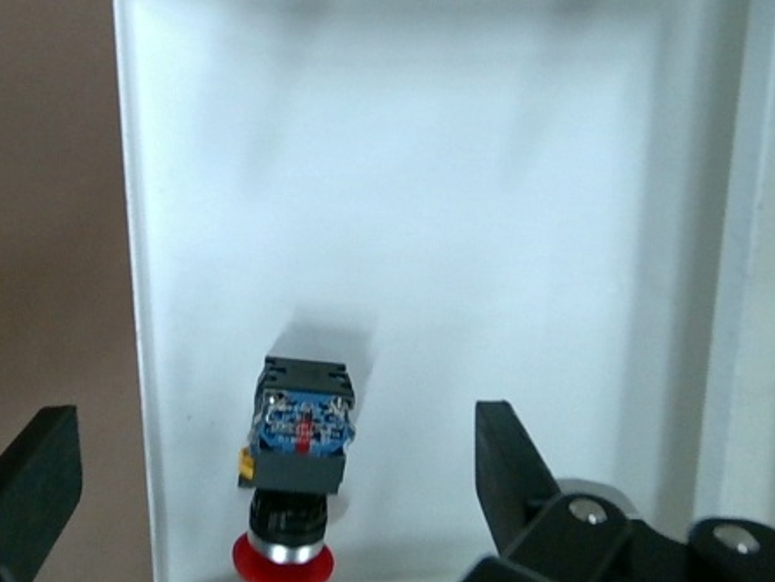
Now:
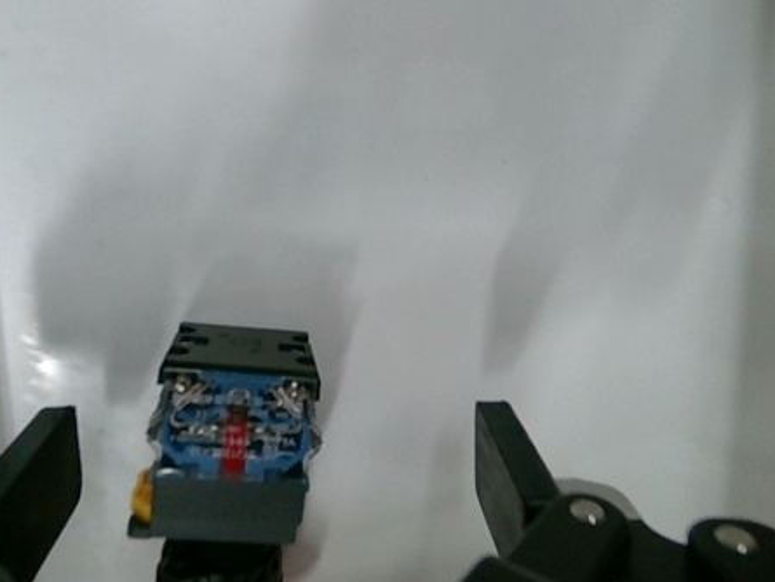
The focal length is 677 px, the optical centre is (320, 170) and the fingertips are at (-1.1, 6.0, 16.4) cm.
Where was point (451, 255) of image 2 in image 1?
[441, 318]
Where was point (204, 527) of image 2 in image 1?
[281, 482]
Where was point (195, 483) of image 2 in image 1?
[278, 457]
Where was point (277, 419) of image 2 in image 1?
[329, 420]
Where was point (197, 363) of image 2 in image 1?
[282, 386]
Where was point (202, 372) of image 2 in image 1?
[286, 391]
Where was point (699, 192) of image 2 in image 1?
[603, 280]
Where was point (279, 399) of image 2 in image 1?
[330, 409]
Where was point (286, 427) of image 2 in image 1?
[334, 425]
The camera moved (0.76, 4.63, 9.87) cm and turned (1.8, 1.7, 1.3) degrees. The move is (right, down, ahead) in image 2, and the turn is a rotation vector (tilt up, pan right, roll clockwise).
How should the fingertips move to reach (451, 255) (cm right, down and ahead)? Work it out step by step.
Match in image 1: (441, 318)
Lens distortion: small
Without the rotation = (441, 318) rotated by (-1.8, -1.7, -1.3) degrees = (425, 337)
Shift in y = 337 - 255 = 82 px
Pixels from centre = 337 - 170 = 167 px
Depth = (focal length * move down - pixels from centre * move ahead) / shift = (677 * 4.63 - 167 * 9.87) / 82 = (3134.51 - 1648.29) / 82 = 1486.22 / 82 = 18.1 cm
Right of the camera = (x - centre x) * depth / focal length = (451 - 320) * 18.1 / 677 = 3.5 cm
Down from the camera = (y - centre y) * depth / focal length = (255 - 170) * 18.1 / 677 = 2.3 cm
From the fingertips = (right, down, depth) - fingertips = (3.5, 2.3, 18.1) - (-1.1, 6.0, 16.4) = (4.6, -3.7, 1.7) cm
Would closing now pinch that exact spot? no
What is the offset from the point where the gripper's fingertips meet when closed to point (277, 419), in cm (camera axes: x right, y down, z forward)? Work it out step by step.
Match in image 1: (329, 420)
Lens distortion: small
Without the rotation = (329, 420) rotated by (-1.8, -1.7, -1.3) degrees = (315, 444)
Shift in x = 315 - 277 = 38 px
Pixels from centre = 315 - 320 = -5 px
Depth = (focal length * move right - pixels from centre * move ahead) / shift = (677 * 0.76 - (-5) * 9.87) / 38 = (514.52 - (-49.35)) / 38 = 563.87 / 38 = 14.8 cm
Right of the camera = (x - centre x) * depth / focal length = (277 - 320) * 14.8 / 677 = -0.9 cm
Down from the camera = (y - centre y) * depth / focal length = (419 - 170) * 14.8 / 677 = 5.4 cm
From the fingertips = (right, down, depth) - fingertips = (-0.9, 5.4, 14.8) - (-1.1, 6.0, 16.4) = (0.2, -0.6, -1.6) cm
Would closing now pinch that exact spot? yes
